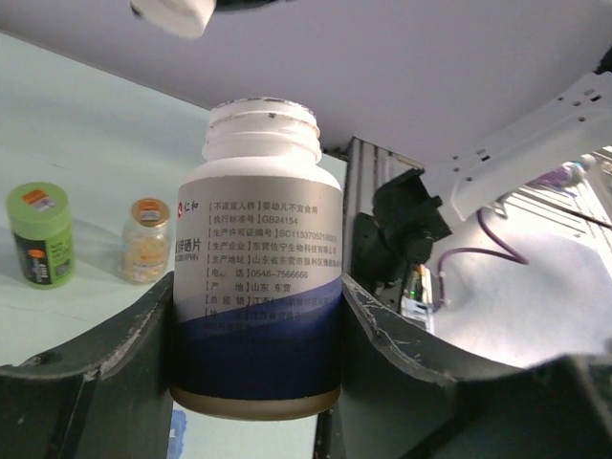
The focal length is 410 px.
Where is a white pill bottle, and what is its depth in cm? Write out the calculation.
Position in the image: (255, 362)
Edge pixels: (254, 419), (259, 98)
Size in the image = √((259 − 254)² + (419 − 98)²) = 321 px
True size ≈ 8.5 cm
Depth = focal length × true size / size in the image = 410 × 8.5 / 321 = 10.9 cm
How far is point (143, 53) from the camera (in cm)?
74.7
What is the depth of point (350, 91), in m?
0.724
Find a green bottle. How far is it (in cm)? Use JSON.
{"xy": [38, 214], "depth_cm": 34.9}
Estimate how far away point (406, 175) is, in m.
0.482
